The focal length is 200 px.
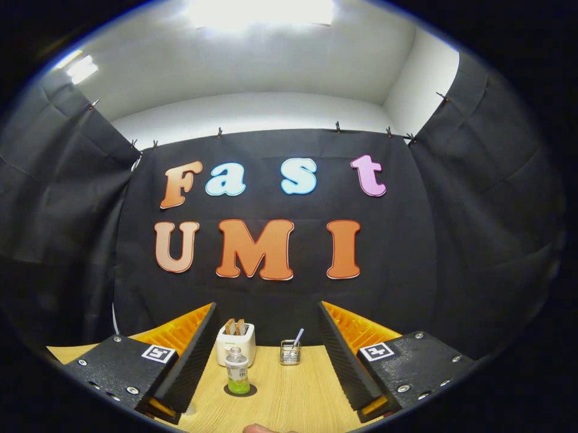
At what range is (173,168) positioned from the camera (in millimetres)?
1042

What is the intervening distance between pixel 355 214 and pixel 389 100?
232.2 centimetres

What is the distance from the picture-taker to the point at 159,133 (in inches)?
67.08

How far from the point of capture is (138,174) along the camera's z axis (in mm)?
1044

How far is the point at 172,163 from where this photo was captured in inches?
41.83

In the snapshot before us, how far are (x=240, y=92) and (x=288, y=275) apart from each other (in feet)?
8.16

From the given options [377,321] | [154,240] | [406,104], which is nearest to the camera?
[377,321]

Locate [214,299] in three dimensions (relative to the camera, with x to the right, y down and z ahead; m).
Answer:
(-0.317, 0.411, 0.739)

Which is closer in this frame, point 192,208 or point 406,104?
point 192,208

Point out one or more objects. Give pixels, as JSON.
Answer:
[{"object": "dark round coaster", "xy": [251, 391]}]

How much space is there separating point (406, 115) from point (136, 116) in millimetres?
3605

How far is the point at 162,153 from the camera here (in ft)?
3.66

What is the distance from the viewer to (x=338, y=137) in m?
1.08

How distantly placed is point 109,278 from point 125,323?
0.32 metres

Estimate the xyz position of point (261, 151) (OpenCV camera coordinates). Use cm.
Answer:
(-14.6, -42.0, 104.2)

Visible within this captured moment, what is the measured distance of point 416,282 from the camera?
0.73m

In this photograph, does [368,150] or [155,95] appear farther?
[155,95]

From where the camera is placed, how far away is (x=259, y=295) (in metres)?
0.74
